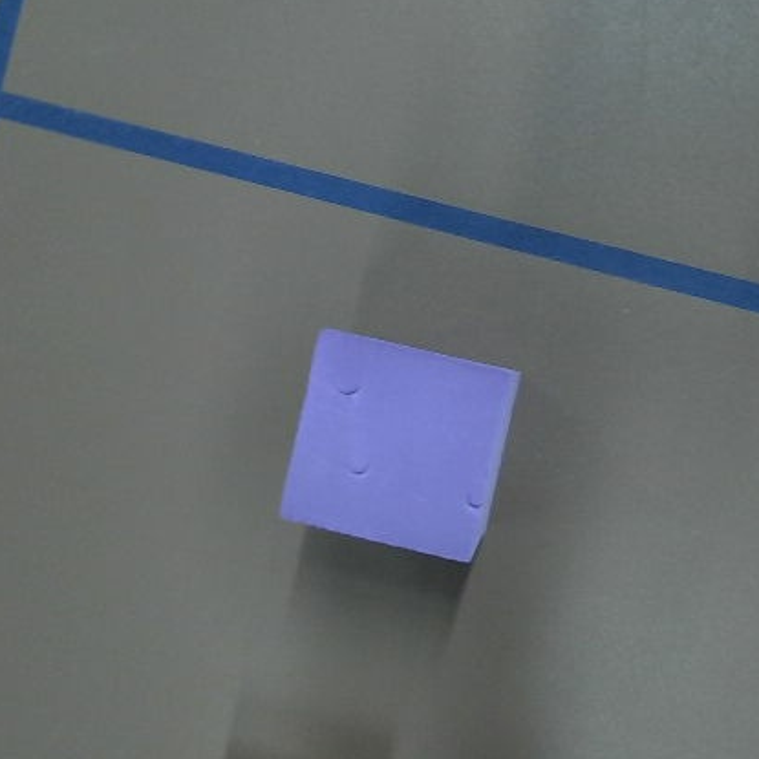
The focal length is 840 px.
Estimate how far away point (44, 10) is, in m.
0.359
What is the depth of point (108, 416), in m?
0.357
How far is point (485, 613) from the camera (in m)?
0.346
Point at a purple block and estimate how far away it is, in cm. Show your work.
Pixel: (403, 423)
Edges: (300, 423), (498, 468)
Span in the image = √((498 − 300)² + (468 − 423)²) = 203 px
Actual span ≈ 6.5 cm
Distance = focal length × actual span ÷ span in the image = 840 × 6.5 ÷ 203 = 26.9 cm
